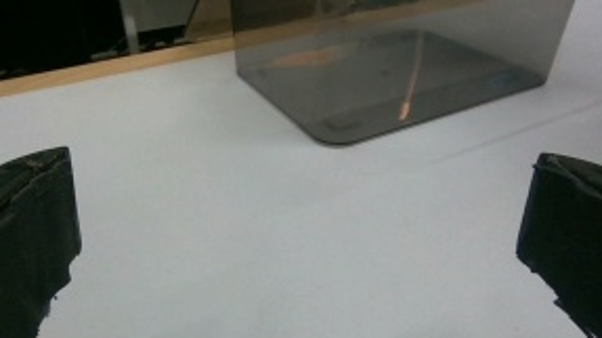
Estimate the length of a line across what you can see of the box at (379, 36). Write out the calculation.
True size ~ 25.9 cm
Endpoints: (235, 54), (570, 14)
Size in pixels = sqrt((570 - 235)**2 + (54 - 14)**2) = 337 px
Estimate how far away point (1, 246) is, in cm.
6.7
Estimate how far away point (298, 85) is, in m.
0.310
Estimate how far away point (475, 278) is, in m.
0.209
